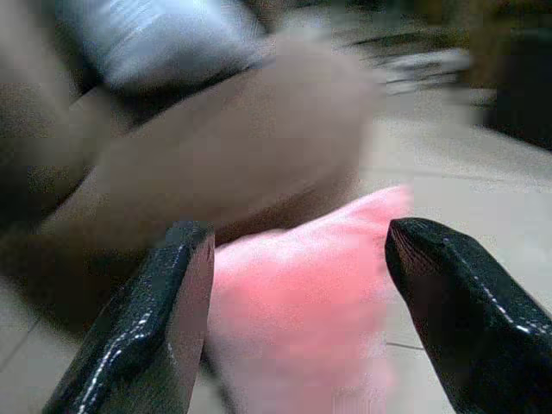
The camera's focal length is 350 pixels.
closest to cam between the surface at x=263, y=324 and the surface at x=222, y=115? The surface at x=263, y=324
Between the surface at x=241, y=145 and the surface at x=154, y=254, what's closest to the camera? The surface at x=154, y=254
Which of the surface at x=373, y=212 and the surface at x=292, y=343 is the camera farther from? The surface at x=373, y=212
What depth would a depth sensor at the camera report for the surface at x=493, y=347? About 6.1 centimetres
